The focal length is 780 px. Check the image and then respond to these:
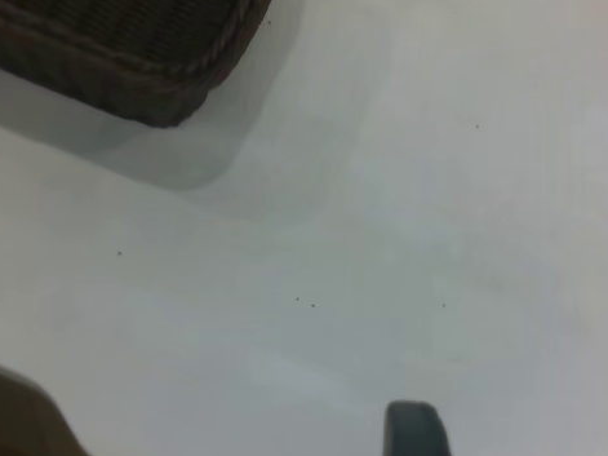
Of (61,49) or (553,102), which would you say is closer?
(61,49)

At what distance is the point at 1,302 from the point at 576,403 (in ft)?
1.077

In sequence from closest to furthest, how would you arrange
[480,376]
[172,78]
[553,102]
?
1. [172,78]
2. [480,376]
3. [553,102]

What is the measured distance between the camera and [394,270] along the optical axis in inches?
18.72

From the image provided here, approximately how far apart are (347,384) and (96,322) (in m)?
0.145

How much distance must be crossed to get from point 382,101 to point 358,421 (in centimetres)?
22.0

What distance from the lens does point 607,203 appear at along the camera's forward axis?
52.0 cm

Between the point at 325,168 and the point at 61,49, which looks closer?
the point at 61,49

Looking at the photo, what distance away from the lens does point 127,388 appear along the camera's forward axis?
16.53 inches

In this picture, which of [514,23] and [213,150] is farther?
[514,23]

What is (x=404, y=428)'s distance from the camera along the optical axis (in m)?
0.115

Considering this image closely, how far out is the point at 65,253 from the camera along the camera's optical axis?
0.452 meters

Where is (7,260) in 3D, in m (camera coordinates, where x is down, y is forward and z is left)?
(0.018, 0.445, 0.170)

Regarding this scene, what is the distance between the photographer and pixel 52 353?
423mm

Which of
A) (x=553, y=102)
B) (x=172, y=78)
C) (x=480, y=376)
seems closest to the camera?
(x=172, y=78)

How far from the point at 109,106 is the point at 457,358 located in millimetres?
258

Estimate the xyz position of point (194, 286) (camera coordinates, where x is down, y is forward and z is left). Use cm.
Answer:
(3.4, 45.3, 6.4)

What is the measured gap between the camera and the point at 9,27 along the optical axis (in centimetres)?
40.1

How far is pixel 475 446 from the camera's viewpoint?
1.414ft

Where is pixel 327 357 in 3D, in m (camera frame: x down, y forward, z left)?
(0.073, 0.443, -0.013)

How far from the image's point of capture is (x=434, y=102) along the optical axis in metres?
0.540

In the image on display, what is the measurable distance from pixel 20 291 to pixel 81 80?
0.123 meters

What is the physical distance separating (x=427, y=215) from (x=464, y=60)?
13.1 centimetres
